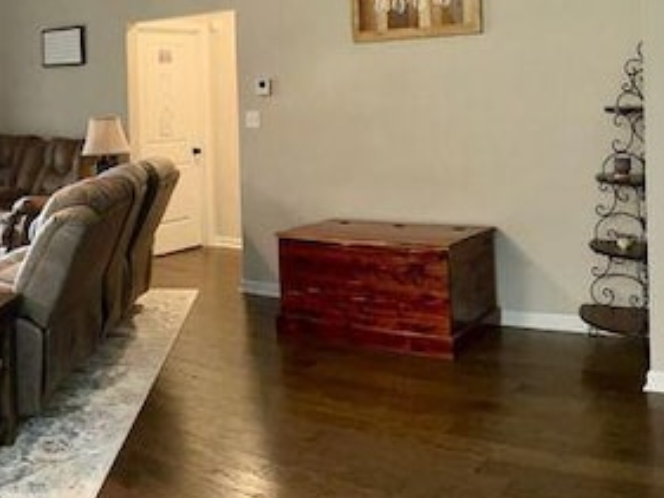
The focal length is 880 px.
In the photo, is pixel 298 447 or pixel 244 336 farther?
pixel 244 336

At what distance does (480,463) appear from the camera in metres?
3.35

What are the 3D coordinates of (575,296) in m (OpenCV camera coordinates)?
(1.30, 0.24, 5.23)

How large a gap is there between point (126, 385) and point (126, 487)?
3.51 ft

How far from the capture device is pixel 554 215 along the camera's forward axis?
5.22 metres

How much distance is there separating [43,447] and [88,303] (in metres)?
0.95

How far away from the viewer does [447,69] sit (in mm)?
5364

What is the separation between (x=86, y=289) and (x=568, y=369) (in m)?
2.32

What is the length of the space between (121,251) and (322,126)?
1.83 metres

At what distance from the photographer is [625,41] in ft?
16.1

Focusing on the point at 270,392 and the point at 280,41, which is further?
the point at 280,41

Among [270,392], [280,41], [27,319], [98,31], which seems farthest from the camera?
[98,31]

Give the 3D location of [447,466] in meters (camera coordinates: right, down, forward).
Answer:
(0.38, 0.75, 3.31)

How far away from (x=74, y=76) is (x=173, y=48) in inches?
36.4

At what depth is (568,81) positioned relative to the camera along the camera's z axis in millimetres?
5073

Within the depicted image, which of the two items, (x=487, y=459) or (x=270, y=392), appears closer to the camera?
(x=487, y=459)

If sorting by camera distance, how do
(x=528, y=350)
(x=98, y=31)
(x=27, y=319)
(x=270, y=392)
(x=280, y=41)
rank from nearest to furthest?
(x=27, y=319)
(x=270, y=392)
(x=528, y=350)
(x=280, y=41)
(x=98, y=31)

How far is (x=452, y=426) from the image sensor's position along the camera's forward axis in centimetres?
372

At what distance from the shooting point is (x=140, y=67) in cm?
716

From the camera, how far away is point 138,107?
7.16 m

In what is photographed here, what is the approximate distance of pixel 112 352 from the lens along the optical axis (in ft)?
14.8

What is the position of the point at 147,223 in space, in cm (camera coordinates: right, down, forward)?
(-104, -14, 487)

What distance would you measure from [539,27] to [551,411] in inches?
88.4
